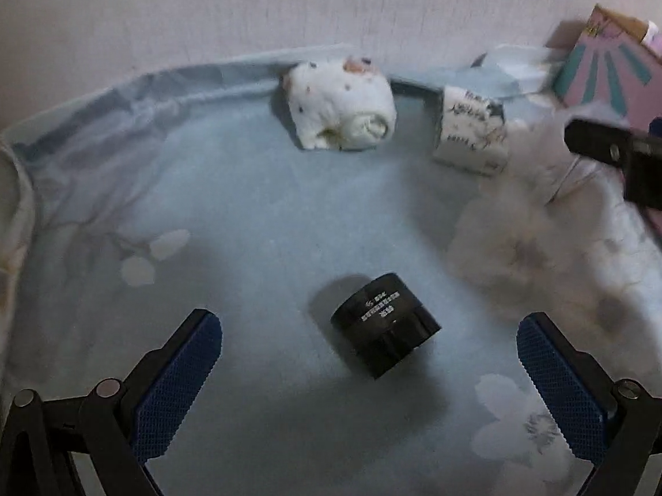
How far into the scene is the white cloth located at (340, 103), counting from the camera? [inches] About 8.1in
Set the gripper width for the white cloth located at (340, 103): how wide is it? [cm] About 6.7cm
